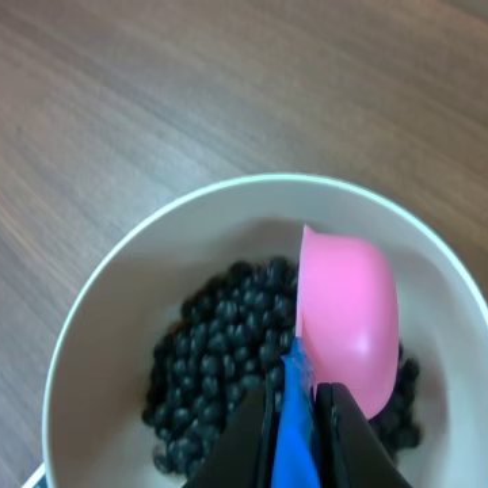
For pointing at the pink scoop @ (x=340, y=255), the required shift in the wrist image is up.
Measured sideways from the fingers, the position of the bowl @ (x=239, y=218) is 3 cm to the left.
The depth of the pink scoop @ (x=340, y=255) is 13 cm.
Relative to the gripper, the pink scoop @ (x=340, y=255) is on the right.
The along-axis distance from the fingertips to the bowl @ (x=239, y=218) works out to 12 cm.
